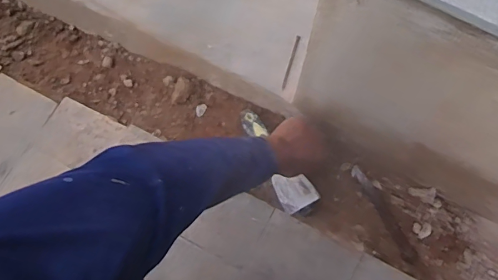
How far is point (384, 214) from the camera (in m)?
0.700
